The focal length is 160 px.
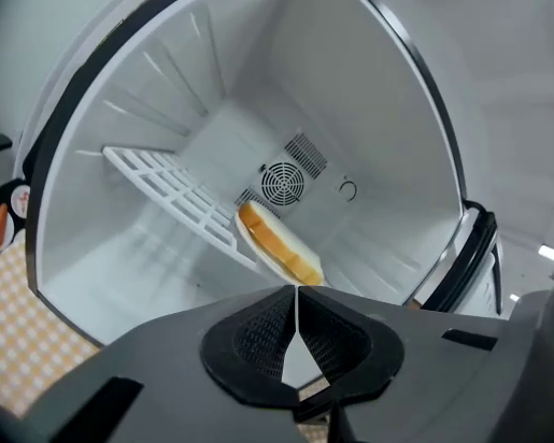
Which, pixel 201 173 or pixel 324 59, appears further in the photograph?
pixel 201 173

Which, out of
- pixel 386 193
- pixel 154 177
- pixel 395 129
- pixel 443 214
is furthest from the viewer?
pixel 386 193

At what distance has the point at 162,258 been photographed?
27.1 centimetres

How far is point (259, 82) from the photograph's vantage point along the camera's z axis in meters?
0.223

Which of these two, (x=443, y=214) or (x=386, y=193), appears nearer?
(x=443, y=214)

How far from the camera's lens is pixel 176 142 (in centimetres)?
20.5

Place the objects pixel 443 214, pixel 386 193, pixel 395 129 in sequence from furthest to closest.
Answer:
1. pixel 386 193
2. pixel 443 214
3. pixel 395 129

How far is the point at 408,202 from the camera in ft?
0.794

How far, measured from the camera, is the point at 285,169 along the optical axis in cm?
28.4

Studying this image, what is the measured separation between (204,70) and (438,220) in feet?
1.204

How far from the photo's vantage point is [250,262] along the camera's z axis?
147mm

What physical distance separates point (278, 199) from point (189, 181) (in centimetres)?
15.6

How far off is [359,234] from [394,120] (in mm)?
221

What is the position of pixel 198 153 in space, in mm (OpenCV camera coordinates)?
(-135, -113, 250)

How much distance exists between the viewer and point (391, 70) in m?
0.092

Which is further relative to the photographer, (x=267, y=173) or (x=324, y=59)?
(x=267, y=173)

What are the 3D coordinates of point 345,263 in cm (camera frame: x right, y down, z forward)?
(13.0, 8.3, 29.1)

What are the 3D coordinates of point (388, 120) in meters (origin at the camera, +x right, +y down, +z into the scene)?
(0.134, -0.121, 0.148)

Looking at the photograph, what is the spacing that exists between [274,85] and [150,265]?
37.4 cm

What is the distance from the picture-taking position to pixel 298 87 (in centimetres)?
21.1

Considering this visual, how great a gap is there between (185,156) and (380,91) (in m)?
0.294

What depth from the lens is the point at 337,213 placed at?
1.133ft

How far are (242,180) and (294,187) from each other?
9.6 centimetres
